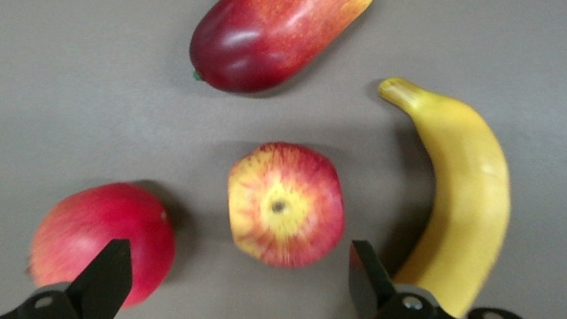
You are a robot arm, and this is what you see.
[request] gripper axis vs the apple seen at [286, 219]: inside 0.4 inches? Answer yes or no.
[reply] No.
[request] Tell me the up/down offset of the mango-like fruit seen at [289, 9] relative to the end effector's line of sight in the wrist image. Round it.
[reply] Up 5 inches.
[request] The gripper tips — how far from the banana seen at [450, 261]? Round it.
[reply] 5 inches.
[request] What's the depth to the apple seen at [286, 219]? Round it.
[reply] 8 inches.
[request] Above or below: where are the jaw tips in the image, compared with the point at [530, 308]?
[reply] Above.
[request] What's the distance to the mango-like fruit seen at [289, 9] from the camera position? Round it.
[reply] 8 inches.
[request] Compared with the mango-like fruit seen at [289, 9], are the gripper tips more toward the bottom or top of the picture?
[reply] Bottom.
